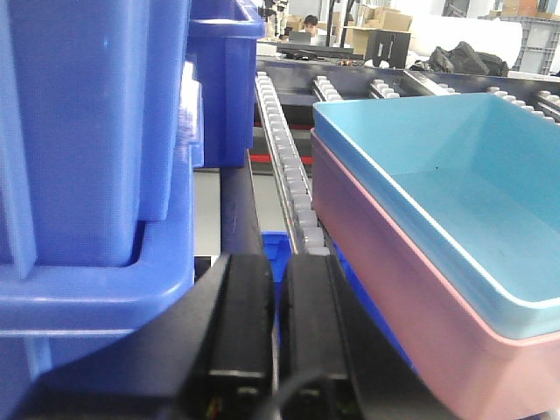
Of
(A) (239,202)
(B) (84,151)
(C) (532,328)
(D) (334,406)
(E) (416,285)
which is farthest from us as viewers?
(A) (239,202)

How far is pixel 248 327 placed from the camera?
0.086m

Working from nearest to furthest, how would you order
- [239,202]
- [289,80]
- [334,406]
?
1. [334,406]
2. [239,202]
3. [289,80]

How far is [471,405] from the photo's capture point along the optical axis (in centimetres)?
26.9

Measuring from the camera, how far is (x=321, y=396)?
70 mm

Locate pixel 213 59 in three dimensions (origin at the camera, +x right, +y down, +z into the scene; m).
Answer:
(-0.063, -0.146, 0.480)

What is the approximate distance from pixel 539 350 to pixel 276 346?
0.663 ft

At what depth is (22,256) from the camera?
0.150m

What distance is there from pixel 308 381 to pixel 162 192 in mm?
129

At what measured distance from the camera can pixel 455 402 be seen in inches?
11.03

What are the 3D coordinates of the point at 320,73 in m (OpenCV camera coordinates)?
(0.107, -0.246, 0.902)

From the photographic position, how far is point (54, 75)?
0.134 metres

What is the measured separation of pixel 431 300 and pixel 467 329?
0.124 feet

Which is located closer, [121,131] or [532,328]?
[121,131]

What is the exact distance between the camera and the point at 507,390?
25.8 cm

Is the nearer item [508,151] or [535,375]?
[535,375]

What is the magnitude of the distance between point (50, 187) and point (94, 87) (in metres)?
0.039

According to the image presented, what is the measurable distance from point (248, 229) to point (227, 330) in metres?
0.326

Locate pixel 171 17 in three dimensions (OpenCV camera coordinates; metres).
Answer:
(-0.039, -0.068, 0.170)

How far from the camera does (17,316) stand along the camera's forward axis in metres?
0.150

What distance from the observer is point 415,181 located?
20.91 inches

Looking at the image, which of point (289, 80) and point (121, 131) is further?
point (289, 80)

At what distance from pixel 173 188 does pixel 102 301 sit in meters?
0.064
